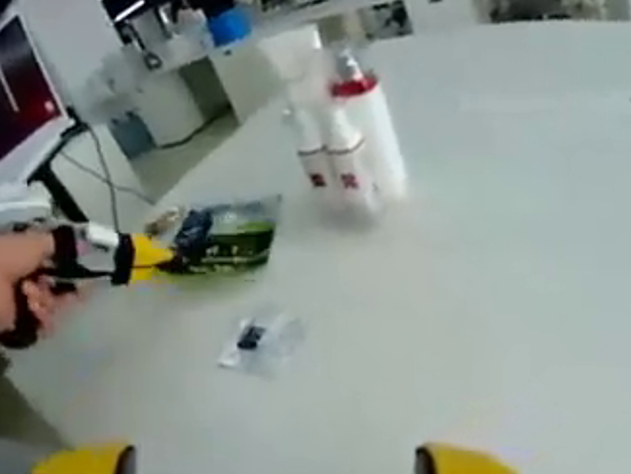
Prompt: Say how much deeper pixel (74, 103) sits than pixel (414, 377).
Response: 131.1 inches

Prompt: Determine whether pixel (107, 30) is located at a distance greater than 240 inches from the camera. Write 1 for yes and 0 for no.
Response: 0

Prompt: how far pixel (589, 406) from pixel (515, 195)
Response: 8.4 inches

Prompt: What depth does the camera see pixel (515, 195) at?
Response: 13.5 inches

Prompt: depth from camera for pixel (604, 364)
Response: 7.5 inches

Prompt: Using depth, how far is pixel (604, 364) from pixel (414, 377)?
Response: 4.9 inches

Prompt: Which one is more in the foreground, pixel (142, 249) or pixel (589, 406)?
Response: pixel (589, 406)

